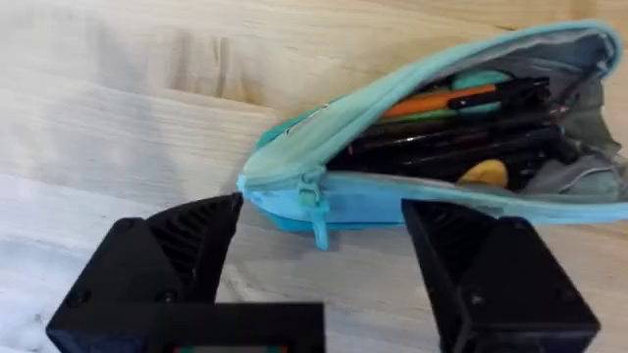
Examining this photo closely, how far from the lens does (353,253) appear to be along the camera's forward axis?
0.906 ft

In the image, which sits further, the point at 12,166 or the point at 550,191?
the point at 12,166

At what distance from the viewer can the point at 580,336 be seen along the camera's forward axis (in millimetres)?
103

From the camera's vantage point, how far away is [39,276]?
0.286 m

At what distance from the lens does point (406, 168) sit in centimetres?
23.5

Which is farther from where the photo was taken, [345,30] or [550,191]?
[345,30]

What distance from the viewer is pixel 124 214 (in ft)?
0.925

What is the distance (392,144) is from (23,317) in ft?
1.050

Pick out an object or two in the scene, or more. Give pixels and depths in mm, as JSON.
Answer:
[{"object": "light blue bag", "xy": [412, 147], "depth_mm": 234}, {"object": "wooden table", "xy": [117, 108], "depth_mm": 279}]

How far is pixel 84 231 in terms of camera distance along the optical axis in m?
0.284

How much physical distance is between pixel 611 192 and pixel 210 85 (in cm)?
27.0

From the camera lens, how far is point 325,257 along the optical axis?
0.909ft

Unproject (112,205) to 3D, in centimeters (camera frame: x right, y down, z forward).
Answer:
(-16.2, 2.7, 28.2)

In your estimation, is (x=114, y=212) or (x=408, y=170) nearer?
(x=408, y=170)

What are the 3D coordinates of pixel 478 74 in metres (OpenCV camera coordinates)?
(0.106, -0.065, 0.238)

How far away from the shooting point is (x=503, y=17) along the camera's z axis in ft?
0.871

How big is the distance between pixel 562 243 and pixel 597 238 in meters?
0.025

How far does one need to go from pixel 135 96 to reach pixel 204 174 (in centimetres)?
8.0
